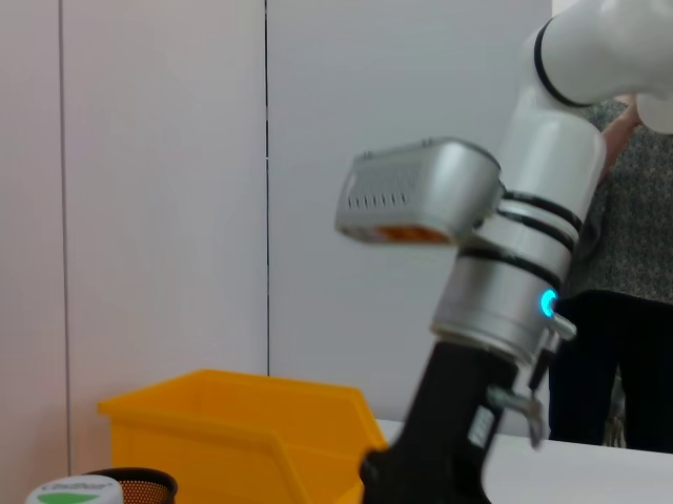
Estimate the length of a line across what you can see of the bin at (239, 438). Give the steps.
Real size ~ 23.3 cm
Edge pixels: (111, 437), (383, 437)
Size in the image = 383 - 111 = 272 px
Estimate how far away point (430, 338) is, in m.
0.896
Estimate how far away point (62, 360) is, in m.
0.594
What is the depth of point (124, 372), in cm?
67.3
